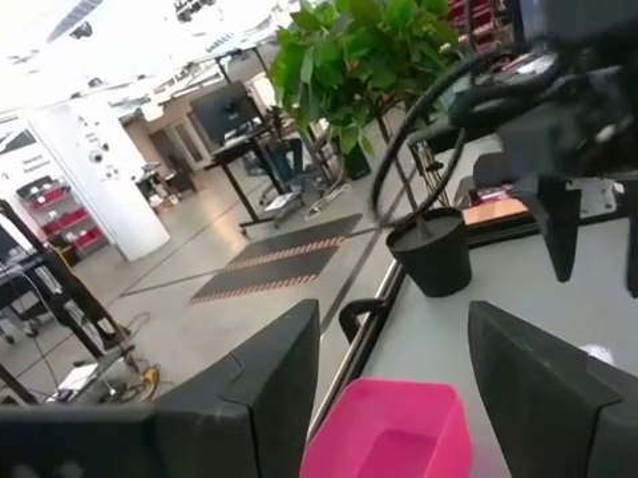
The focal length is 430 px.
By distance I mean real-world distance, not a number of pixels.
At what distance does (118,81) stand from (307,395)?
5.571 meters

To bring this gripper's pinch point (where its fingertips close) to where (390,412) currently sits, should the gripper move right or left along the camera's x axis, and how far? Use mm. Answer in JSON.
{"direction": "right", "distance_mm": 53}

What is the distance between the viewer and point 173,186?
218.43 inches

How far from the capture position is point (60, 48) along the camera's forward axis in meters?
4.528

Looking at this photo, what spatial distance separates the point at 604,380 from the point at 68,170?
5.298 meters

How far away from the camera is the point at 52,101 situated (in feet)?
15.067

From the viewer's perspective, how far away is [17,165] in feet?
15.242

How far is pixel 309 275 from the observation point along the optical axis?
3003 mm

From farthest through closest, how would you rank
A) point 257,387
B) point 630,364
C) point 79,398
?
1. point 79,398
2. point 630,364
3. point 257,387

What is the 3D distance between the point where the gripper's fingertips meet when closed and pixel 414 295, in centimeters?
55.6

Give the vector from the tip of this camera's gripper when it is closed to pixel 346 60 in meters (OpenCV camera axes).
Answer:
(0.009, -0.206, 0.339)

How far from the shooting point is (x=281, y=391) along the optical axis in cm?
7.2

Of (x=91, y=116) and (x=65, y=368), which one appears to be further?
(x=91, y=116)

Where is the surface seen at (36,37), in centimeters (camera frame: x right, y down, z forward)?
(-264.8, -189.7, 427.7)

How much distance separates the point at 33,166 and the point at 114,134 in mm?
849

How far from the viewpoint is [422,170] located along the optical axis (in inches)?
41.77

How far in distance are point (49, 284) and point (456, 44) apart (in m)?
3.269

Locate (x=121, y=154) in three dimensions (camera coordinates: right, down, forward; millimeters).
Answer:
(-2196, -944, 5011)

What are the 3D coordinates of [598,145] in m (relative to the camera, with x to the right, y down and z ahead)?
(0.159, -0.054, 0.231)

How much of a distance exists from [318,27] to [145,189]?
17.594 ft

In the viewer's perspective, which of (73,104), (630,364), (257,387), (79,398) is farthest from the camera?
(73,104)

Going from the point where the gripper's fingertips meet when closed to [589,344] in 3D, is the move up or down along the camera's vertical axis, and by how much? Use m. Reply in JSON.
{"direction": "down", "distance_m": 0.087}

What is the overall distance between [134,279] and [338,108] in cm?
481.5

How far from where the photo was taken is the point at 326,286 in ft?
9.036

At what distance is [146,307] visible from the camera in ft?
13.103

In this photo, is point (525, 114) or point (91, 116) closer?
point (525, 114)

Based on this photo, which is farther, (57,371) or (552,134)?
(57,371)
